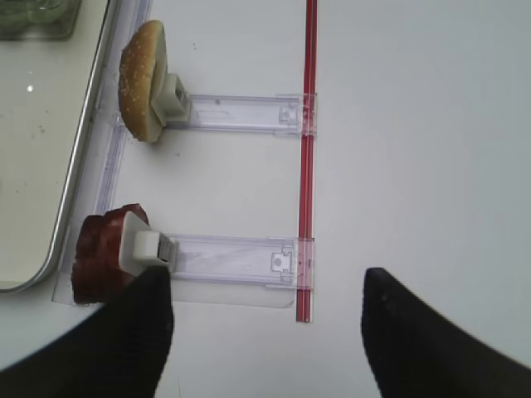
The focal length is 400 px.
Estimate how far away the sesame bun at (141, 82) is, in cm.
29.1
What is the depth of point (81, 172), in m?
0.338
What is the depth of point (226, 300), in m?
0.300
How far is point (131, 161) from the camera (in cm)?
34.3
